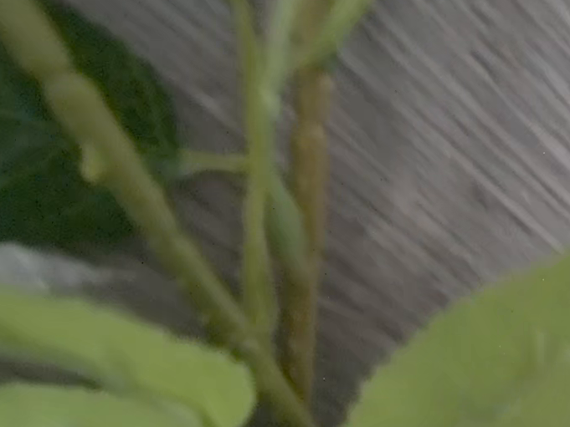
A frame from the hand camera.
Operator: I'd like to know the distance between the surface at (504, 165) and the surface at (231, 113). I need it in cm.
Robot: It's about 4.1 cm.
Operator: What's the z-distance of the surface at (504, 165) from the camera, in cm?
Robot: I'd estimate 8.5 cm.
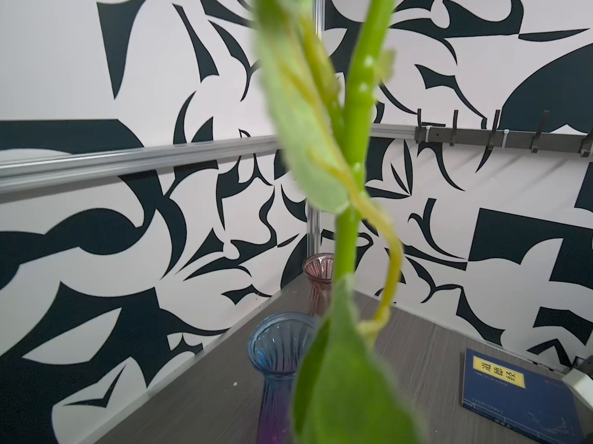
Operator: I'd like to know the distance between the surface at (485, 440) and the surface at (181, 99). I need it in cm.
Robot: It's about 57.4 cm.
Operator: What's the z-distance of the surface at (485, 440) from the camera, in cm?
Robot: I'd estimate 7.2 cm.
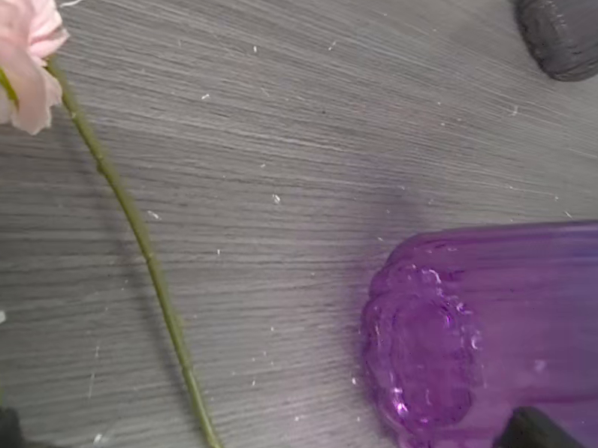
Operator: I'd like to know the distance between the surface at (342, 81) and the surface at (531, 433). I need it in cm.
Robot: It's about 21.9 cm.
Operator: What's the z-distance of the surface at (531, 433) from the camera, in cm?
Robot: I'd estimate 9.1 cm.
